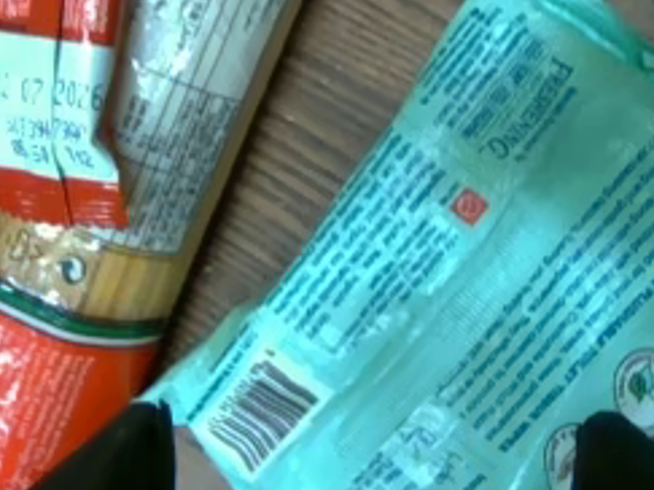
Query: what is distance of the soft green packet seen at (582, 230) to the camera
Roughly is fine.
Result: 15 cm.
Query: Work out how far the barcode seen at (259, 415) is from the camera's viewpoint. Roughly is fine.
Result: 16 cm.
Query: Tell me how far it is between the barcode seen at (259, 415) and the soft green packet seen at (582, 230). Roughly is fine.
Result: 7 cm.
